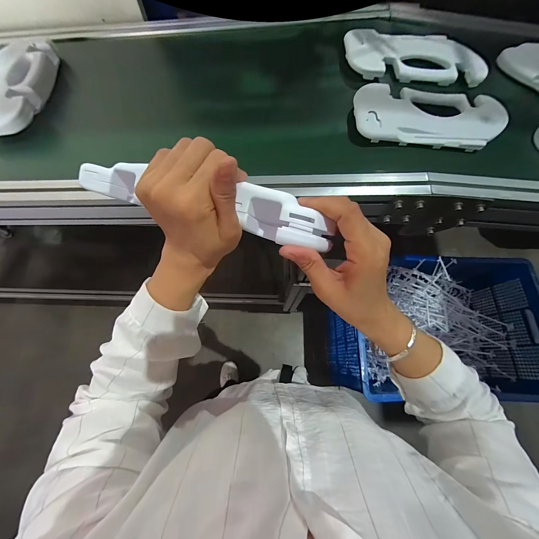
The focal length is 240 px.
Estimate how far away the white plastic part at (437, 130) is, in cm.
40.7
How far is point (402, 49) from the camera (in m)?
0.45
